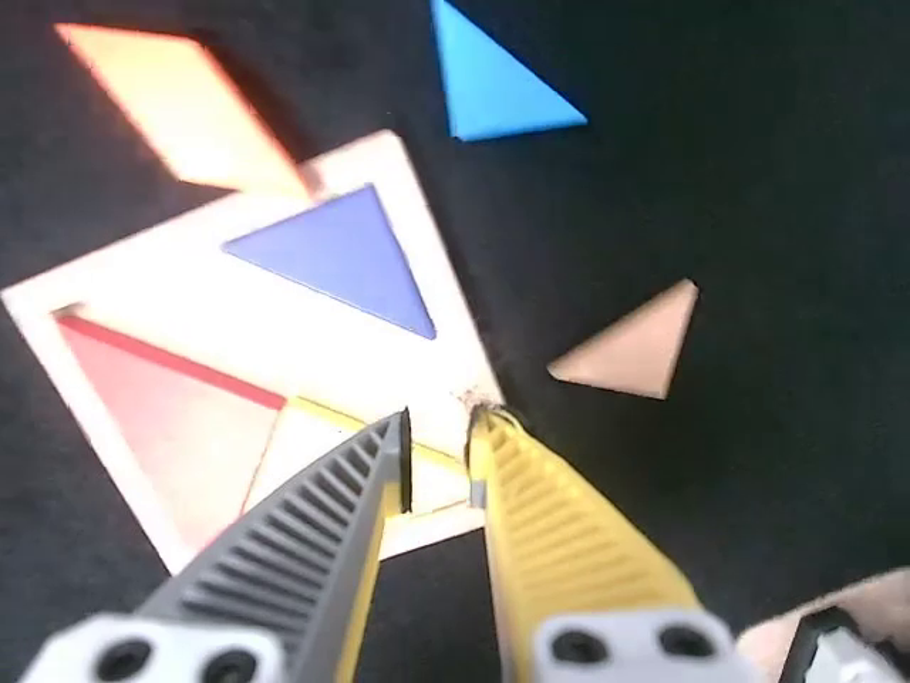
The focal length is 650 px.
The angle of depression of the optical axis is 70 degrees.
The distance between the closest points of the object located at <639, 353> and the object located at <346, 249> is 3.6 cm.
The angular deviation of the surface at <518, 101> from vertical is 88 degrees.
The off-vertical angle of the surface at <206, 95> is 86 degrees.
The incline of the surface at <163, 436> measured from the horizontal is 1 degree.
